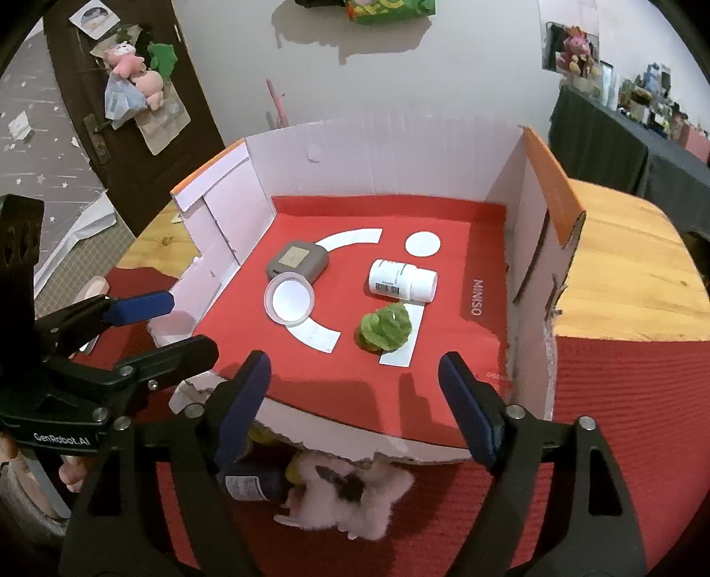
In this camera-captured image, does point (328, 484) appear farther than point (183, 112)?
No

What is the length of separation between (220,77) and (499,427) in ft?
5.767

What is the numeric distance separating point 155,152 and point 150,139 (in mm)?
85

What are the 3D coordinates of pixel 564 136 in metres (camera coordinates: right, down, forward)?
(0.873, -0.607, 0.756)

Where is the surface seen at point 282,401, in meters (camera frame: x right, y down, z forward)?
(-0.047, 0.079, 0.170)

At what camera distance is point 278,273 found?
23.4 centimetres

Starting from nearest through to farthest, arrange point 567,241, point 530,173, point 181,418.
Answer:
1. point 181,418
2. point 567,241
3. point 530,173

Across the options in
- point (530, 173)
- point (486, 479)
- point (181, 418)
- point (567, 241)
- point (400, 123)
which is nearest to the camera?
point (181, 418)

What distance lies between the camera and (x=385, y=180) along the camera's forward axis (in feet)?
0.813

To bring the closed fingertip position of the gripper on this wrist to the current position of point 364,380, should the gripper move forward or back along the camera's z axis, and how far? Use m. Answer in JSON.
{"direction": "forward", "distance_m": 0.041}

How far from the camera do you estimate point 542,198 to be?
13.3 cm

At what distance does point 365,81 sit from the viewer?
3.229 feet

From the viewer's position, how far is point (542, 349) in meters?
0.116

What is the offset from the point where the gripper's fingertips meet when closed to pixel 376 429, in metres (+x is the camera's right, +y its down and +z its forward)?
(0.013, 0.049, 0.016)

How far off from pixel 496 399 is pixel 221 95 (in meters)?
1.775

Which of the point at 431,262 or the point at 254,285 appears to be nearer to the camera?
the point at 431,262

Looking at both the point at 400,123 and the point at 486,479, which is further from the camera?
the point at 400,123

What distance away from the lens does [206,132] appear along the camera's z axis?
130.8 cm

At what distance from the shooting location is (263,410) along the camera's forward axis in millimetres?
142

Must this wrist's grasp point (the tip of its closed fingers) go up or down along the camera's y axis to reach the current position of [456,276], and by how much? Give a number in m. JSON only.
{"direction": "up", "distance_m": 0.043}

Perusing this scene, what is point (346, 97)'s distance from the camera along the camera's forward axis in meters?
1.075

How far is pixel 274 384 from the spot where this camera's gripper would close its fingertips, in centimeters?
8.3

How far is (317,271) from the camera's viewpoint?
0.234 metres

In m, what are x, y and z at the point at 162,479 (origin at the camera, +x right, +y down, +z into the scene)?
(-0.156, 0.159, 0.139)

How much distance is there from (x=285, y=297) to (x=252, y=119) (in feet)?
5.013

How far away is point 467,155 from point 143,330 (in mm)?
384

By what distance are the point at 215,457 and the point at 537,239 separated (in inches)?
7.63
